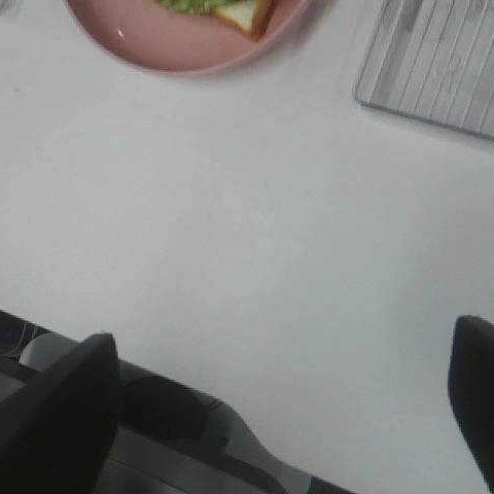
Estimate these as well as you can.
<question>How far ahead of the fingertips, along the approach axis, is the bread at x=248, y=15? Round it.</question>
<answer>About 28 cm, forward only.</answer>
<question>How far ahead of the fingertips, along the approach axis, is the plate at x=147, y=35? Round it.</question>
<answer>About 32 cm, forward only.</answer>
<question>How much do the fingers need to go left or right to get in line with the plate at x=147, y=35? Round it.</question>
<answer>My estimate is 9 cm to the left.</answer>
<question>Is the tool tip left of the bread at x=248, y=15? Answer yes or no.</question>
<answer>No</answer>
